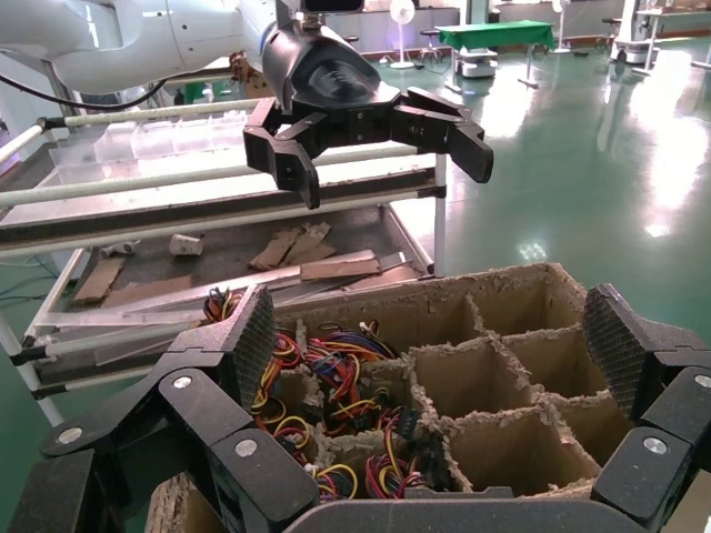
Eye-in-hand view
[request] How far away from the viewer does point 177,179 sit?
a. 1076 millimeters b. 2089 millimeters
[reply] a. 1076 millimeters
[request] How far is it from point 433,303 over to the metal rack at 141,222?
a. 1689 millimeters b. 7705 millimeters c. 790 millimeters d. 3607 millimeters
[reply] c. 790 millimeters
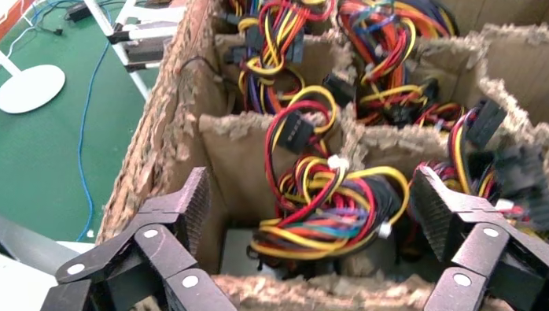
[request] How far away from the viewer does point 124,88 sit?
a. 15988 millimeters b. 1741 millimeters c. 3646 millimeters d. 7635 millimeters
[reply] b. 1741 millimeters
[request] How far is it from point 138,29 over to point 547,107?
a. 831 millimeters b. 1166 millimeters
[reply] b. 1166 millimeters
